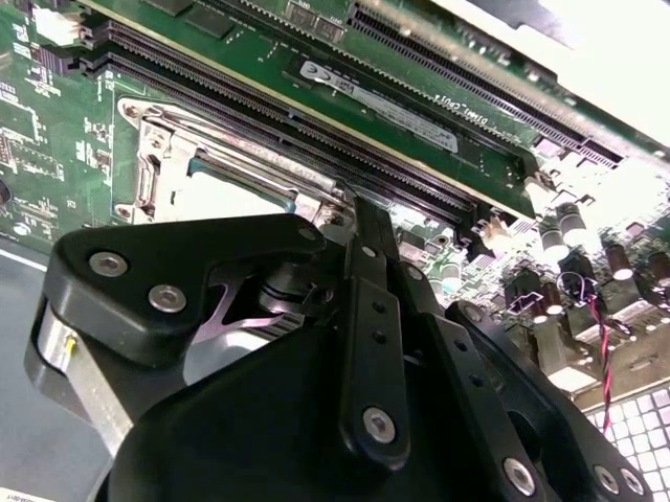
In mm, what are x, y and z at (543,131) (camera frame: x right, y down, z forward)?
(60, -33, 118)

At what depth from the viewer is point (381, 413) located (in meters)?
0.066

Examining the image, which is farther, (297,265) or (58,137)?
(58,137)

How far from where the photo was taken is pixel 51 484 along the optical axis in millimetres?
173

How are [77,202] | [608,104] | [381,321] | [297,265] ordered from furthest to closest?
[77,202], [297,265], [381,321], [608,104]

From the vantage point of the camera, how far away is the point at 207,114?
14.2cm

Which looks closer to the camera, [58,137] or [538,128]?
[538,128]

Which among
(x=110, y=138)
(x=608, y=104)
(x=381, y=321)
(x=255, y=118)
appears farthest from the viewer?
(x=110, y=138)

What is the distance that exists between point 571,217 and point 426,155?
0.072 meters

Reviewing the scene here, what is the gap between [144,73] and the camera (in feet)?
0.435

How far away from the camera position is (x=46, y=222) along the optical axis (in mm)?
206

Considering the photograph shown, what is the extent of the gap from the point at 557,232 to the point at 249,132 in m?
0.118

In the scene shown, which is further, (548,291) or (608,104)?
(548,291)

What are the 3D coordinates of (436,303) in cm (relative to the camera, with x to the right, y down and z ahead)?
(2.9, 1.6, 11.7)

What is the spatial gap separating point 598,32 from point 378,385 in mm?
59

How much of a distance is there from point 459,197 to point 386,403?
9.6cm

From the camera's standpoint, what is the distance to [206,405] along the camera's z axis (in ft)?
0.206

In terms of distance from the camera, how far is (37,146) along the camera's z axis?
0.171 meters

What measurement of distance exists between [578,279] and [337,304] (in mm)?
106

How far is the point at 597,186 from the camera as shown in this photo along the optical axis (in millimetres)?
139

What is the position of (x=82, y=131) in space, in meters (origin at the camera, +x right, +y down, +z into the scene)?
(-0.099, -0.046, 0.161)

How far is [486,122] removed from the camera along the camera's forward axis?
130mm

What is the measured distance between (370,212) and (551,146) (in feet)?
0.203
